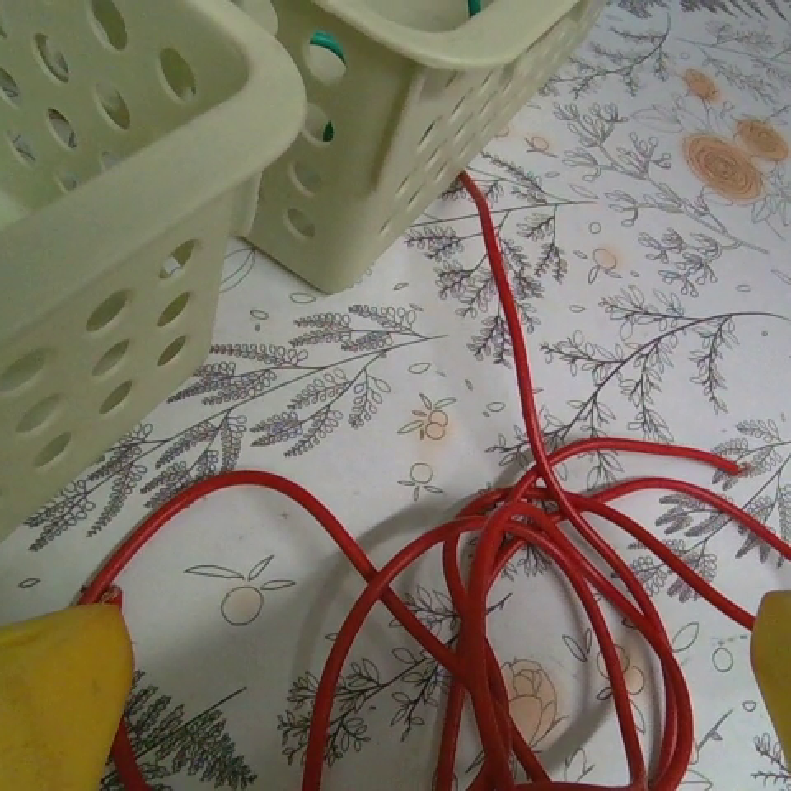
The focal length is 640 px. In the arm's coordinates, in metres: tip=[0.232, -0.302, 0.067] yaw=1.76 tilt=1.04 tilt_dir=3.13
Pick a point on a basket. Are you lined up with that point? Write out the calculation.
Basket: pixel (86, 144)
Going straight down, the gripper lands at: (364, 680)
Error right in the picture ≈ -0.071 m
Error up in the picture ≈ 0.091 m
Picture right, in the arm's axes = (cos(yaw), sin(yaw)) = (cos(1.76), sin(1.76)) = (-0.188, 0.982)
Picture up, in the arm's axes = (-sin(yaw), cos(yaw)) = (-0.982, -0.188)
Move = error right × picture right + error up × picture up = -0.071 × (-0.188, 0.982) + 0.091 × (-0.982, -0.188) = (-0.076, -0.087) m
New position = tip + move = (0.232, -0.302) + (-0.076, -0.087) = (0.156, -0.389) m
Length of the move = √((-0.076)² + (-0.087)²) = 0.116 m
Lined up (within 0.02 m)? 0.116 ≥ 0.02, so no
